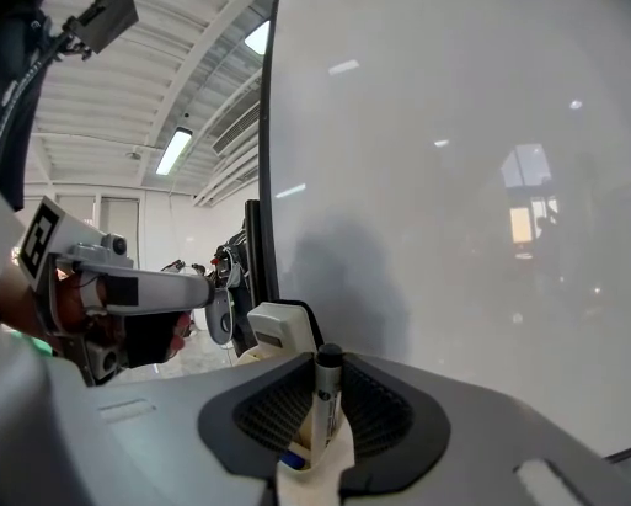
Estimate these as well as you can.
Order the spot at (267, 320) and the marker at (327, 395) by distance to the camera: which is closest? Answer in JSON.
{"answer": "marker at (327, 395)"}

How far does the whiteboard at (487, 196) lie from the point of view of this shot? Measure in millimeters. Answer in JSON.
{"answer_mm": 96}

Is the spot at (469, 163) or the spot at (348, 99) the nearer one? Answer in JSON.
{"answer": "spot at (469, 163)"}

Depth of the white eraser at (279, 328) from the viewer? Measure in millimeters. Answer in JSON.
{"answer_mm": 127}

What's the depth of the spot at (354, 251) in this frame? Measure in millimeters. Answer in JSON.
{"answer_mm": 158}

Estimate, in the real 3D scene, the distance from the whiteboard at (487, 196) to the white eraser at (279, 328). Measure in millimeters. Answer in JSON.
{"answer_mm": 175}

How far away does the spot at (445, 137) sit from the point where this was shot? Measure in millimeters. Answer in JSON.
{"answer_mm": 109}

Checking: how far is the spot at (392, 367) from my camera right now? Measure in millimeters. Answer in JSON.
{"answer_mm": 79}

